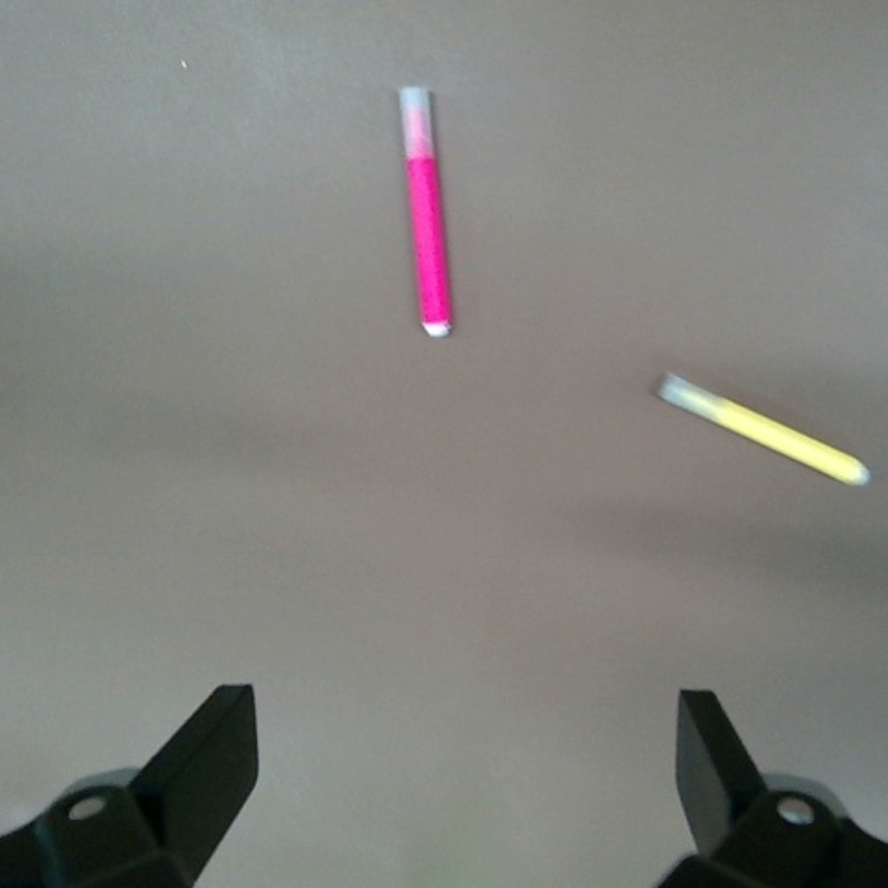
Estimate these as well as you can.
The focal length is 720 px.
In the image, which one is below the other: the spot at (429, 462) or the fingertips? In the image, the fingertips are below the spot at (429, 462).
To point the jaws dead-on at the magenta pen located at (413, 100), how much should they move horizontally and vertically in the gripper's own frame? The in-plane displacement between the gripper axis and the magenta pen located at (413, 100) amounts to 46 millimetres to the left and 219 millimetres up.
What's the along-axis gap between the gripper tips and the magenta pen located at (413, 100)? The approach-axis offset between the TCP and the magenta pen located at (413, 100) is 247 millimetres.
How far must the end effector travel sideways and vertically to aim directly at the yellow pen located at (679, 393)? The lateral and vertical move bringing the gripper in line with the yellow pen located at (679, 393) is 106 millimetres to the right and 61 millimetres up.
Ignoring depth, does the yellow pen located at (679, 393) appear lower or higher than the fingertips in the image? In the image, the yellow pen located at (679, 393) appears higher than the fingertips.
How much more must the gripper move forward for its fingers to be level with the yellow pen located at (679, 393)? To be level with the yellow pen located at (679, 393), the gripper must still advance 268 millimetres.
